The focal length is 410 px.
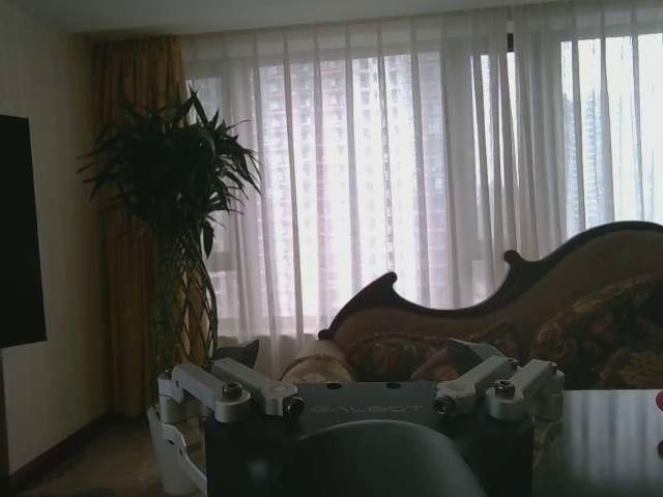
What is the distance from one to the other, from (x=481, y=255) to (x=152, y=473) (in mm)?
2099

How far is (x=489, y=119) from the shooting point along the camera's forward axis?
95.53 inches

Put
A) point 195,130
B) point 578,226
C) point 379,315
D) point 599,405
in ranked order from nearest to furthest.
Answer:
point 599,405 < point 195,130 < point 379,315 < point 578,226

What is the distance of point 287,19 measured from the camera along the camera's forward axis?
2.256 meters

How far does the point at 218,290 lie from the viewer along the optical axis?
8.482 feet

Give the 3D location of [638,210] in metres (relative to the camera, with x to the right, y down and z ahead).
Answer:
(1.798, -0.241, 2.384)

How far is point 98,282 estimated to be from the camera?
7.971 feet

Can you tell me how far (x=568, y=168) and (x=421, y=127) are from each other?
90.6cm

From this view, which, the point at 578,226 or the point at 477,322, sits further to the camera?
the point at 578,226

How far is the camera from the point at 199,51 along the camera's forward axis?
2544 millimetres

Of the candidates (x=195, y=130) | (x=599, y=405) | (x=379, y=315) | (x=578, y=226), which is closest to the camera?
(x=599, y=405)

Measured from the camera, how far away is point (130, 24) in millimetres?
2156

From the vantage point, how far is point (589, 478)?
0.416m

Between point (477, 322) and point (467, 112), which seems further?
point (467, 112)

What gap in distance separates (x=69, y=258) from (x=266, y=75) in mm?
1555

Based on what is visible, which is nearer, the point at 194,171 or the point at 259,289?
the point at 194,171

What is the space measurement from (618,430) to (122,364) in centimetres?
251.2

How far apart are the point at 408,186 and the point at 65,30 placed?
6.761 feet

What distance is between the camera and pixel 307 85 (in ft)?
8.173

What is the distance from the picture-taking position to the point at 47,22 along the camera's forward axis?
2.069m

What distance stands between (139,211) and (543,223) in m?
2.198

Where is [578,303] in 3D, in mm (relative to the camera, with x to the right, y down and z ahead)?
(1003, 214, 1658)

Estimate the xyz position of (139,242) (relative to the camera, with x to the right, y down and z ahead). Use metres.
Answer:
(-1.161, -0.054, 2.427)
